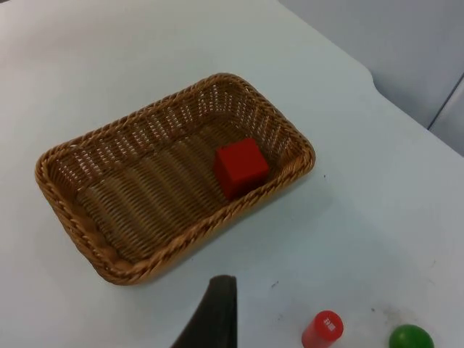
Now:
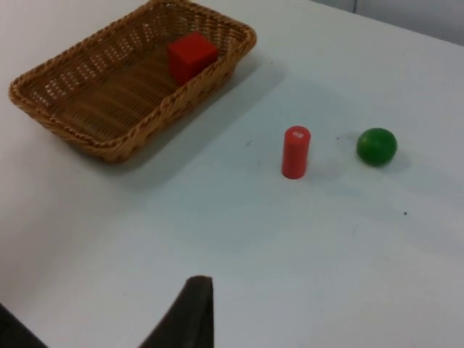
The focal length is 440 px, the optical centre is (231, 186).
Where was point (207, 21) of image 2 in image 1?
[267, 118]
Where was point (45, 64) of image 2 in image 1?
[82, 138]
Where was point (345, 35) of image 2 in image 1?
[414, 160]
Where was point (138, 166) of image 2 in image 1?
[152, 281]
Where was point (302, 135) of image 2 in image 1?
[334, 326]
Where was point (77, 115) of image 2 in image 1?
[104, 197]
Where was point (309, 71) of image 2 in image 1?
[362, 199]
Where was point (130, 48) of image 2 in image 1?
[179, 124]
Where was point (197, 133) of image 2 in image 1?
[224, 252]
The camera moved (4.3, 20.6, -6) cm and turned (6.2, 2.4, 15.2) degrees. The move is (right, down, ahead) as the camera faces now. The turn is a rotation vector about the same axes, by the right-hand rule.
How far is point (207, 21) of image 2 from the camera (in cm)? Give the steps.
In image 1: (267, 118)
Lens distortion: small
Corrected for the turn = (267, 118) rotated by (-6.2, -2.4, -15.2) degrees = (236, 161)
Parallax in y = 161 - 21 = 140 px
Pixels from centre = 161 - 186 = -25 px
Depth = (focal length * move down - pixels from centre * move ahead) / parallax = (440 * 20.6 - (-25) * (-6)) / 140 = (9064 - 150) / 140 = 8914 / 140 = 63.7 cm
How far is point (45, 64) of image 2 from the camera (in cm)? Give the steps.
In image 1: (82, 138)
Lens distortion: small
Corrected for the turn = (82, 138) rotated by (-6.2, -2.4, -15.2) degrees = (60, 229)
Parallax in y = 229 - 64 = 165 px
Pixels from centre = 229 - 186 = 43 px
Depth = (focal length * move down - pixels from centre * move ahead) / parallax = (440 * 20.6 - 43 * (-6)) / 165 = (9064 - (-258)) / 165 = 9322 / 165 = 56.5 cm
